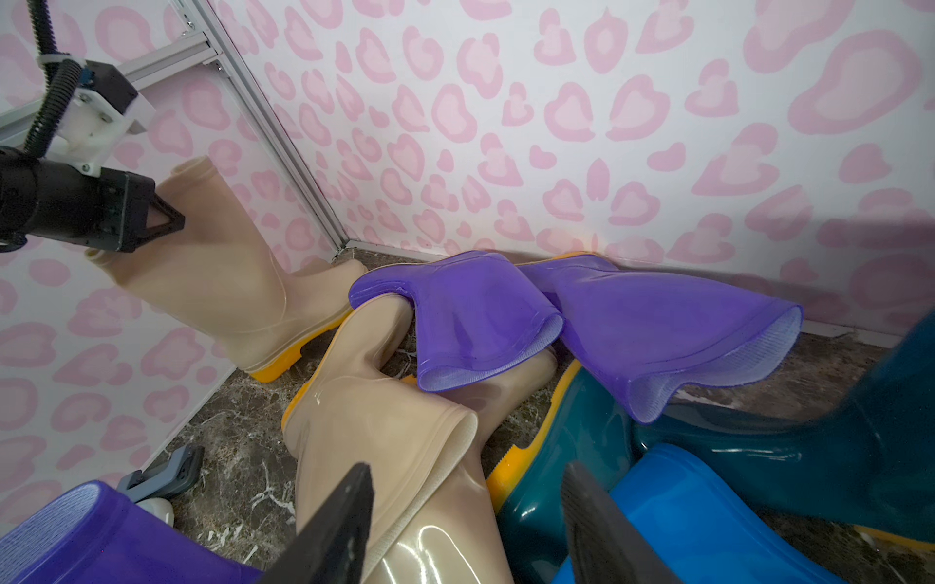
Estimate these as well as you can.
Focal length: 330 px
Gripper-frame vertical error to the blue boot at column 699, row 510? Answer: Move 15.6 centimetres down.
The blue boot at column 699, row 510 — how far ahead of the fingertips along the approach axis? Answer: That'd be 8.9 centimetres.
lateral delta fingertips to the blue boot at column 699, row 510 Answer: Should be 17.4 centimetres right.
